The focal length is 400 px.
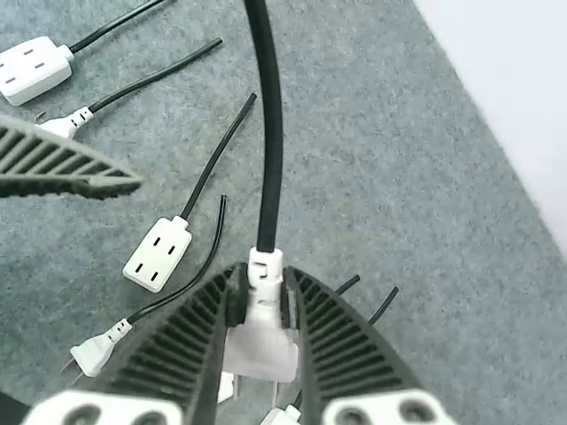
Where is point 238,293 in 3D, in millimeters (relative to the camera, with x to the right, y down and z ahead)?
(-15, 23, 114)

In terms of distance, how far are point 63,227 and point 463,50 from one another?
16.20 inches

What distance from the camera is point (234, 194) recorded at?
327mm

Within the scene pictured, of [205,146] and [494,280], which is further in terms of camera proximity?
[494,280]

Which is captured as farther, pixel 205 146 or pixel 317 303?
pixel 205 146

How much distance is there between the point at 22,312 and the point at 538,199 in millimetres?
478

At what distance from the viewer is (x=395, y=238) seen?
36.3cm

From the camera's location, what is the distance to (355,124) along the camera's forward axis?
0.38m

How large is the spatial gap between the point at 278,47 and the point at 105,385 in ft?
1.15

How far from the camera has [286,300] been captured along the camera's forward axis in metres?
0.12

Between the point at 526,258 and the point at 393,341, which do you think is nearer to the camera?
the point at 393,341

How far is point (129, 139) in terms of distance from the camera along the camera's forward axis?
31.4cm

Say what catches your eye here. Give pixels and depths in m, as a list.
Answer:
- white two-prong plug (257, 333): 0.120 m
- loose plug (88, 355): 0.270 m
- white outlet socket (159, 255): 0.288 m

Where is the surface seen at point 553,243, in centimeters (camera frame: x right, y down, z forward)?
(27.7, 3.2, 42.5)

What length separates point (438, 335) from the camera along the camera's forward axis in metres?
0.35

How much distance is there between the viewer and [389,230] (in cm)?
36.3

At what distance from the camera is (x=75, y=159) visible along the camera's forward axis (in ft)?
0.37

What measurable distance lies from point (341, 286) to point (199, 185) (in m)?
0.14
